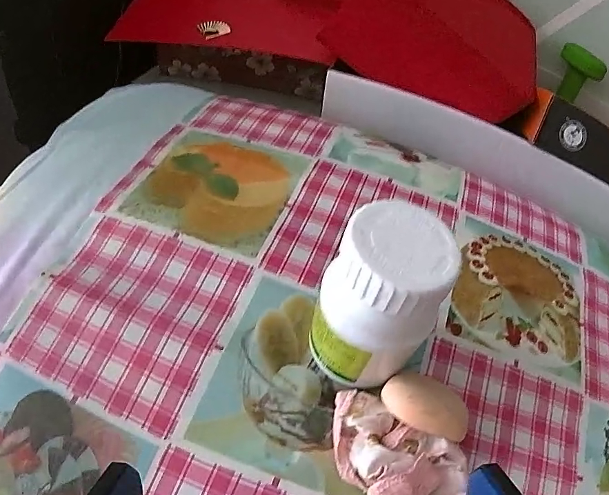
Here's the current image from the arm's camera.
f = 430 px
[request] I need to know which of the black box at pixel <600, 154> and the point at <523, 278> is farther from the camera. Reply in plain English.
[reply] My answer is the black box at pixel <600, 154>.
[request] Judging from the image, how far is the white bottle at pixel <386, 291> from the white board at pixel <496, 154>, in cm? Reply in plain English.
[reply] roughly 30.3 centimetres
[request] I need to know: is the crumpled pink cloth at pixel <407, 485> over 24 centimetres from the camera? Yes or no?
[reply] no
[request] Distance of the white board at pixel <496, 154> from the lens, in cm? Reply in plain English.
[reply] 38.8 centimetres from the camera.
